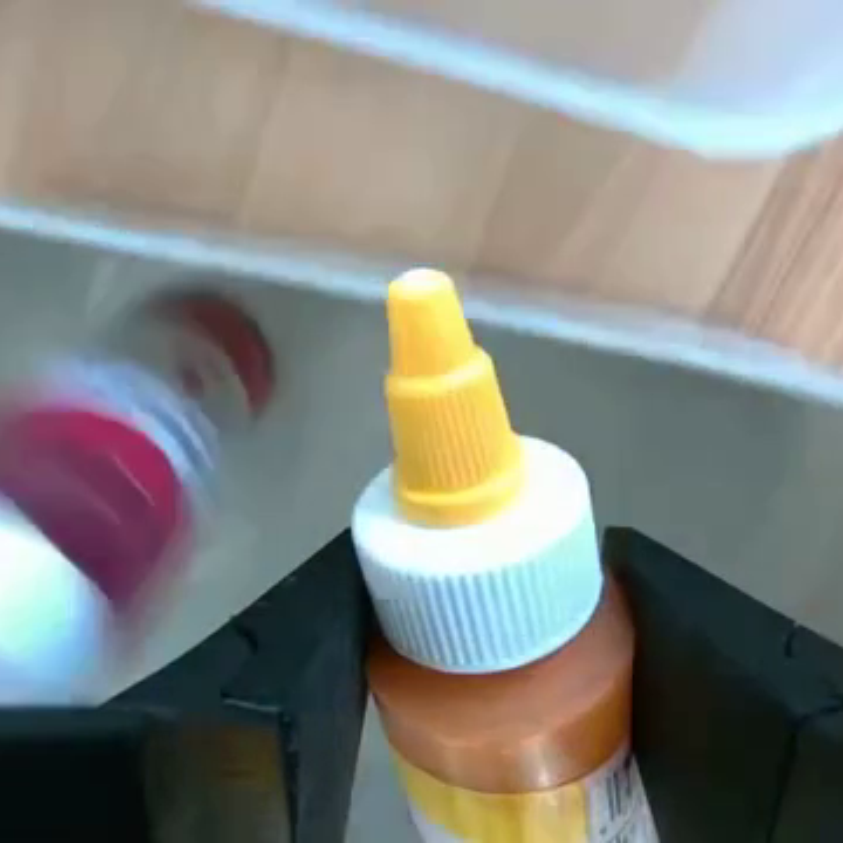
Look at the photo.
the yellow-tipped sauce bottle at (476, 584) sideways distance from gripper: Left by 4 mm
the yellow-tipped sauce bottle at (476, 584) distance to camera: 77 mm
